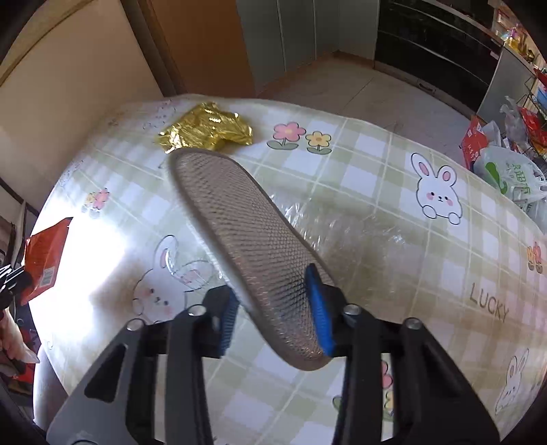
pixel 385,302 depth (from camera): 15 centimeters
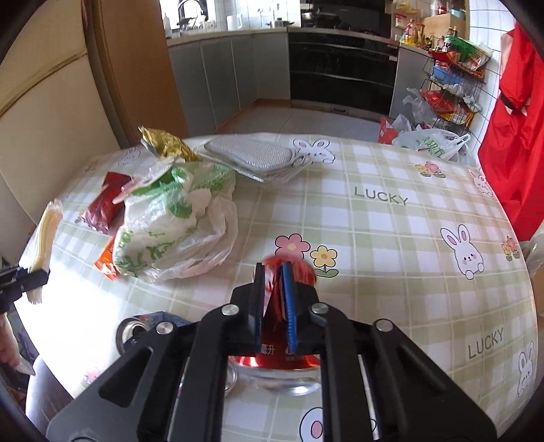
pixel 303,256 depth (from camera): 24 centimeters
